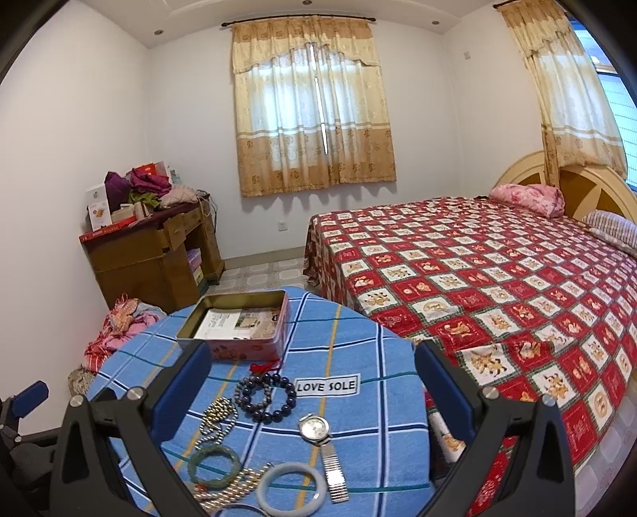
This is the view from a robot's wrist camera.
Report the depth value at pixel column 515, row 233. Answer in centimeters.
81.7 cm.
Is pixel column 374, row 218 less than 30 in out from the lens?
Nope.
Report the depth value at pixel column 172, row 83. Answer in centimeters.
159.7 cm.
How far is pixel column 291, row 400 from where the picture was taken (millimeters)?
296 mm.
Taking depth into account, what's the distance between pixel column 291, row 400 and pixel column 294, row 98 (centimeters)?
236.2 cm.
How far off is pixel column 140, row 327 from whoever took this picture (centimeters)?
107.5 cm.
